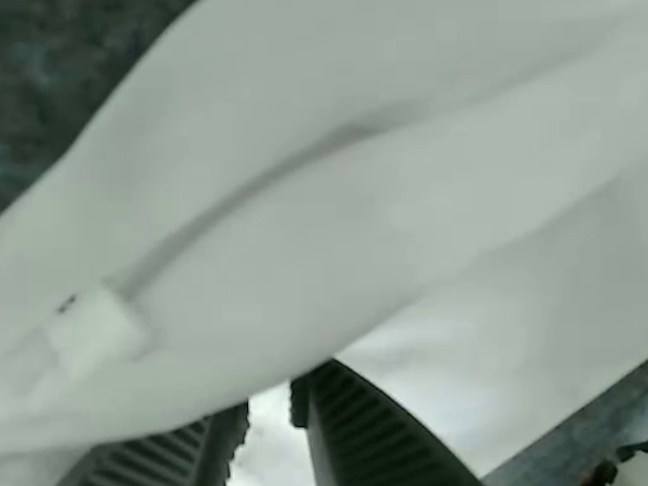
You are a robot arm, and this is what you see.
### the depth at the small tag at column 89, row 335? Answer in a sentence.
The estimated depth of the small tag at column 89, row 335 from the camera is 125 millimeters.

### the depth at the point at column 606, row 302? Answer in a sentence.
The estimated depth of the point at column 606, row 302 from the camera is 149 millimeters.

### the depth at the point at column 464, row 237? Answer in a sentence.
The estimated depth of the point at column 464, row 237 from the camera is 145 millimeters.

### the depth at the point at column 269, row 117? Answer in a sentence.
The estimated depth of the point at column 269, row 117 from the camera is 118 millimeters.

### the depth at the point at column 562, row 251? Answer in a sentence.
The estimated depth of the point at column 562, row 251 from the camera is 135 millimeters.

### the depth at the point at column 200, row 281? Answer in a sentence.
The estimated depth of the point at column 200, row 281 from the camera is 127 millimeters.

### What is the distance between the camera and the point at column 23, row 420? Answer in a sentence.
The z-distance from the camera to the point at column 23, row 420 is 125 millimeters.

### distance camera the point at column 388, row 17
Answer in a sentence.
In camera coordinates, the point at column 388, row 17 has a depth of 117 millimeters.

